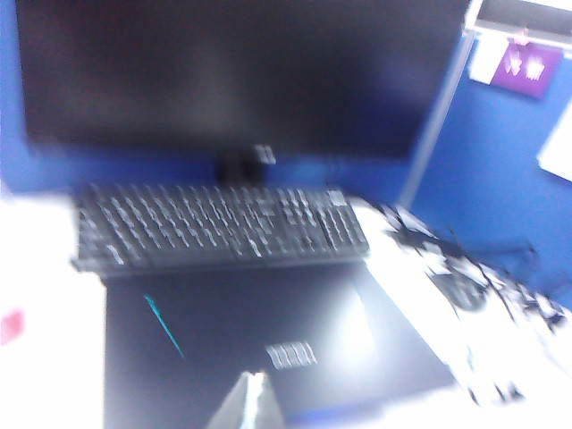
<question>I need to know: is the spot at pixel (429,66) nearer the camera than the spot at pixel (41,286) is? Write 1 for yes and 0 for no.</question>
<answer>0</answer>
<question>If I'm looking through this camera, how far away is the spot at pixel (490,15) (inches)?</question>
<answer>32.6 inches.</answer>
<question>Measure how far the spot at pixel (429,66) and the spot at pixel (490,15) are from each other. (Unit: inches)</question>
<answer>11.7 inches.</answer>
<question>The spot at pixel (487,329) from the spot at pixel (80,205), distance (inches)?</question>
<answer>23.4 inches.</answer>
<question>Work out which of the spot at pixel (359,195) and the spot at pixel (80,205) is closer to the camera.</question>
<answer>The spot at pixel (80,205).</answer>
